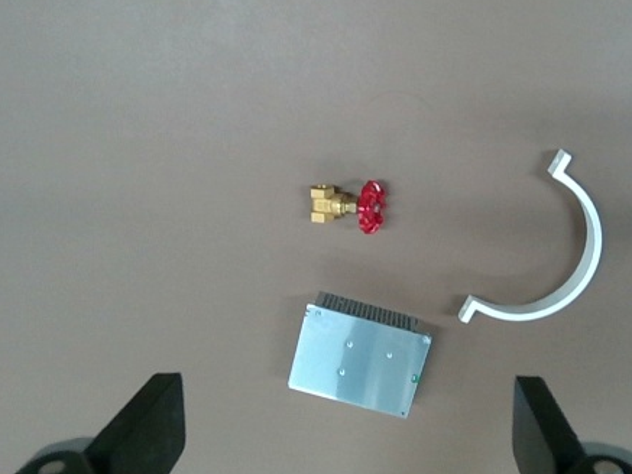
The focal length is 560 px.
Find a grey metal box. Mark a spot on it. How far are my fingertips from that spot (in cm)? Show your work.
Where the fingertips would meet: at (348, 407), depth ≈ 16.4 cm
Grey metal box: at (360, 354), depth ≈ 57.1 cm
Ahead = object depth - fingertip depth = 57.1 - 16.4 = 40.7 cm
Right of the fingertips ≈ -1.3 cm
Down from the fingertips ≈ 10.0 cm
Straight-line distance = √(ahead² + right² + down²) = √(40.7² + (-1.3)² + 10.0²) = 41.9 cm
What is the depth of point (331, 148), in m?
0.564
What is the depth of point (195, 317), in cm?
61.1
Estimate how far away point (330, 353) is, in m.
0.572
